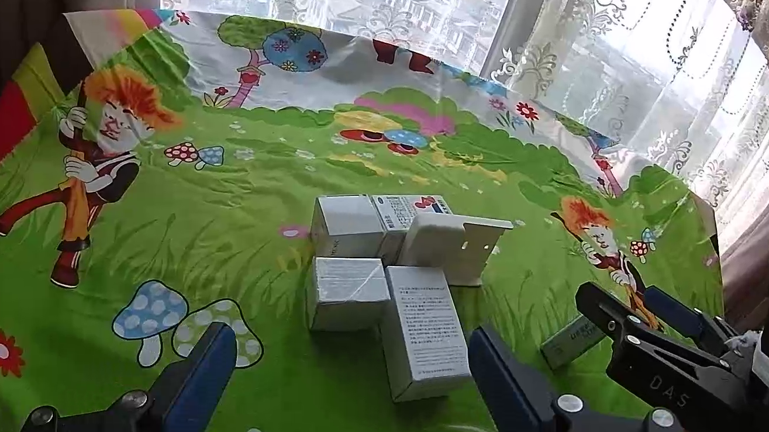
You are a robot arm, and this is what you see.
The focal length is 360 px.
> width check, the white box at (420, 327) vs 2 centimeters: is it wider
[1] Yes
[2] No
1
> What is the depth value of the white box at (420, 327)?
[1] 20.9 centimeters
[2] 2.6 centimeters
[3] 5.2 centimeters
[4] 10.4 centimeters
1
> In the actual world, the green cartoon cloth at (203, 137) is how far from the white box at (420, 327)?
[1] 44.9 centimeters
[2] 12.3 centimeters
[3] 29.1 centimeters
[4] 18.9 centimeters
3
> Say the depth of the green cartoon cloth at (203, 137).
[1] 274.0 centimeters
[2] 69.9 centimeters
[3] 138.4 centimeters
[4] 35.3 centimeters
4
